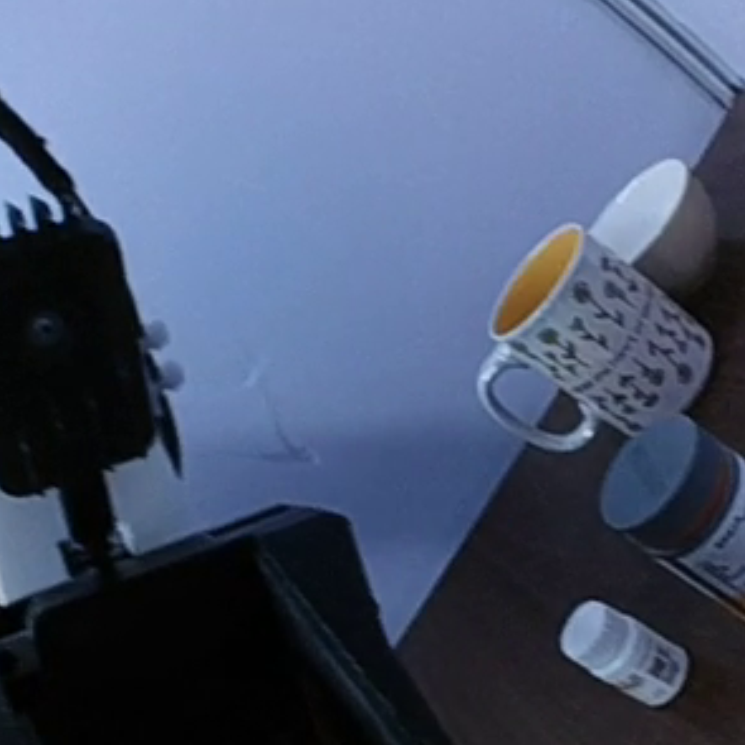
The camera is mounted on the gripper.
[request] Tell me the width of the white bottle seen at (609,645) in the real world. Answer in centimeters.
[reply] 3.2 cm.
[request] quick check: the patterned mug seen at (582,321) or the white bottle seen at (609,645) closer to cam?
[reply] The white bottle.
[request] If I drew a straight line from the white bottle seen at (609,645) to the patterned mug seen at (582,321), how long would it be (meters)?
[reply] 0.191 m.
